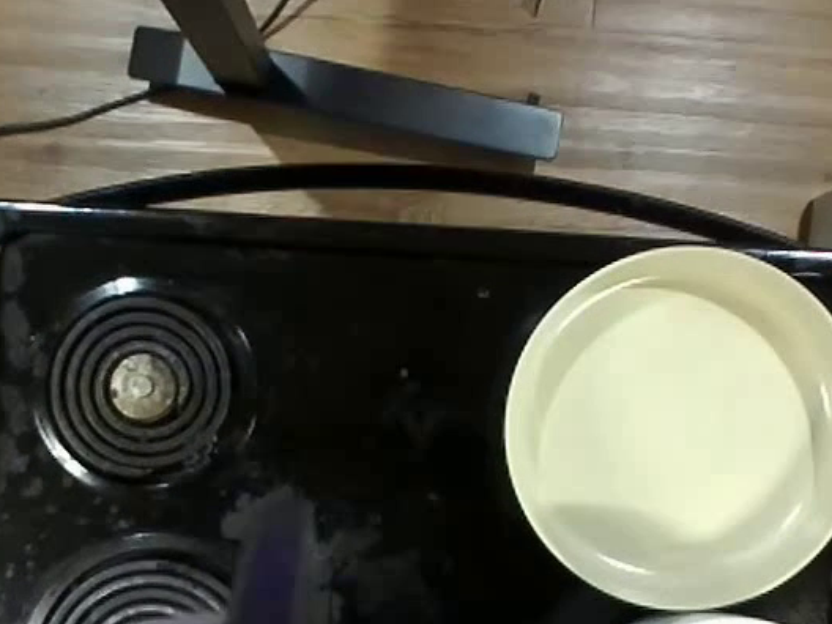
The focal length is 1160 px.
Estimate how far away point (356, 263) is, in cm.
96.0
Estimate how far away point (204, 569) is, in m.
0.967
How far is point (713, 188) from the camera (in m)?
1.851
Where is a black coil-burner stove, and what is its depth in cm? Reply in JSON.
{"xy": [377, 326], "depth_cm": 96.5}
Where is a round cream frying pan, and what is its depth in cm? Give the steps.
Position in the image: (683, 421)
Endpoints: (755, 597), (770, 263)
Size in pixels = sqrt((770 - 755)^2 + (597 - 263)^2) = 334 px
Physical size ≈ 26.7 cm
Distance from the camera = focal length * physical size / size in pixels = 1160 * 26.7 / 334 = 92.7 cm
